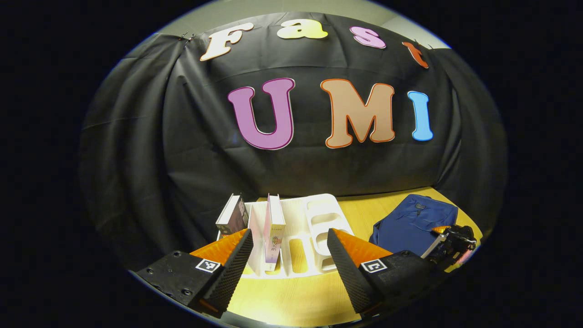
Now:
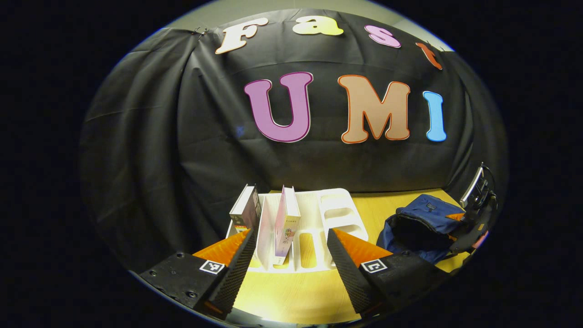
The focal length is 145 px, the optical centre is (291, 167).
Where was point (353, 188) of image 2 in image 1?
[340, 192]
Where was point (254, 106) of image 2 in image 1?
[238, 114]
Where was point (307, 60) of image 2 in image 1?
[290, 65]
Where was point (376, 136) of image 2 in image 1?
[361, 140]
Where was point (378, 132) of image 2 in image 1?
[362, 135]
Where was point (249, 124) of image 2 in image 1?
[233, 132]
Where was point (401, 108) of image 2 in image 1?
[385, 110]
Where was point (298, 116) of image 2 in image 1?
[281, 123]
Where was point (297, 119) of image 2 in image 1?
[280, 126]
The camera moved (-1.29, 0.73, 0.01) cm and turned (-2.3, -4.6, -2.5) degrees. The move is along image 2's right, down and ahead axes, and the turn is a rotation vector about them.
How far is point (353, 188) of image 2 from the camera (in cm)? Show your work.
Same point in image 1: (340, 192)
Lens distortion: small
Corrected for the turn = (340, 192) rotated by (2.3, 4.6, 2.5) degrees = (352, 189)
Disparity in x = 352 − 353 = -1 px, too small to triangulate
Depth ≈ 63.6 cm
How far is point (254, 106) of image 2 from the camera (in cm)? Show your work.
Same point in image 1: (238, 114)
Lens distortion: too large to triangulate
Depth ≈ 52.5 cm
